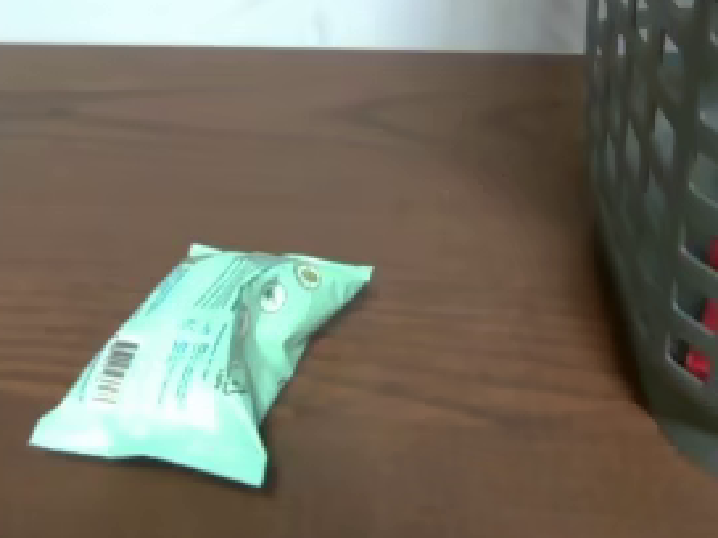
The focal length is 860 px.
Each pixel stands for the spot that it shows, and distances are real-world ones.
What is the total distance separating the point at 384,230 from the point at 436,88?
169 mm

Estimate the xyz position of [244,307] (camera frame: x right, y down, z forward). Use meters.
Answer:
(-0.043, 0.014, 0.321)

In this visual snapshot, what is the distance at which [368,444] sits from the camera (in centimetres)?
32.1

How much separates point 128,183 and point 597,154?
248 mm

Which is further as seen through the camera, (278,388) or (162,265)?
(162,265)

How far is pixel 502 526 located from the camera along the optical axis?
29.2 cm

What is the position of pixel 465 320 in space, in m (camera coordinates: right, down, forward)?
(0.047, 0.022, 0.378)

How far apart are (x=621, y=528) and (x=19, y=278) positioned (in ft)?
0.930

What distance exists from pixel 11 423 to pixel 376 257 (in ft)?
0.586

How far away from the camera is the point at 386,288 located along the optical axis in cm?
39.4

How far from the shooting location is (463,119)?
1.725 ft

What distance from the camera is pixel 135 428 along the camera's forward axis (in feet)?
0.960

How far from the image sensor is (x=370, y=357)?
1.177 feet

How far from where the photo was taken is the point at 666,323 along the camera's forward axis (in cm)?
28.1

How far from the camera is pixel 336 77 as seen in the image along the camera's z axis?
1.883 feet

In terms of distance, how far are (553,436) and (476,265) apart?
10.8 centimetres

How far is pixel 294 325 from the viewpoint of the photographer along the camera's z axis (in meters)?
0.342

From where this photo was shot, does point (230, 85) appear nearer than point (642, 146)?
No

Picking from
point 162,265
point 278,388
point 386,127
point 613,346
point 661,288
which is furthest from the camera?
point 386,127

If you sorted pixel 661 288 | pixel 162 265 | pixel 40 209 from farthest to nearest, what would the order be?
1. pixel 40 209
2. pixel 162 265
3. pixel 661 288

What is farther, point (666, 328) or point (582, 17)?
point (582, 17)

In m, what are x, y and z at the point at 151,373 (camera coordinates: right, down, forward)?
(-0.072, 0.036, 0.298)

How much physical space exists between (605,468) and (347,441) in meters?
0.094
